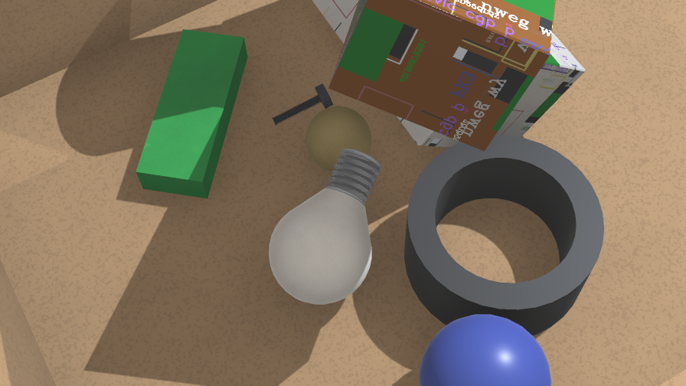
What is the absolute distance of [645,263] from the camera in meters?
0.539

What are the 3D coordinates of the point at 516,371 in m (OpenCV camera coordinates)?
(0.083, 0.085, 0.444)

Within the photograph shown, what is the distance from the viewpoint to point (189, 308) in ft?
1.742

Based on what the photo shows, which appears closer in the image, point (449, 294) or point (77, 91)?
point (449, 294)

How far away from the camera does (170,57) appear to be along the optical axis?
0.617 metres

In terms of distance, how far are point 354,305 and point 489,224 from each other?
95 mm

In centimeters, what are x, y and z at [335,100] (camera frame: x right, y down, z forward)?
(-0.5, -6.0, 59.7)

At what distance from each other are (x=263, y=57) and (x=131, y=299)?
185 mm

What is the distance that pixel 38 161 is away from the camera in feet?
1.902

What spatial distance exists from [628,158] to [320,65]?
0.674 ft

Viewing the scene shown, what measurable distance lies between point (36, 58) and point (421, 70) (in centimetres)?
30.3

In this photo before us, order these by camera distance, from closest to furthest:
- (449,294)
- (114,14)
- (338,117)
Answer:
(449,294), (338,117), (114,14)

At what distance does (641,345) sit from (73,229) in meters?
0.336

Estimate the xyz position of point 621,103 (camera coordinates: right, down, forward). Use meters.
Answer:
(0.178, -0.058, 0.592)

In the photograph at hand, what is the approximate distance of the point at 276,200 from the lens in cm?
56.3

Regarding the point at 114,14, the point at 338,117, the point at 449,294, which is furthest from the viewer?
the point at 114,14

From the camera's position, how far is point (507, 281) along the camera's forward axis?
535mm

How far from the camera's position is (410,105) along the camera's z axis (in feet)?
1.360

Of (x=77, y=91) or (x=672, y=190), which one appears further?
(x=77, y=91)

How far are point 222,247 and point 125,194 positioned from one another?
71 millimetres

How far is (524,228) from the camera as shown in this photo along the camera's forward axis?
1.807 feet

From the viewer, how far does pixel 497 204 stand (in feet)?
1.834

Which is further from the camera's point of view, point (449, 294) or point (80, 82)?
point (80, 82)
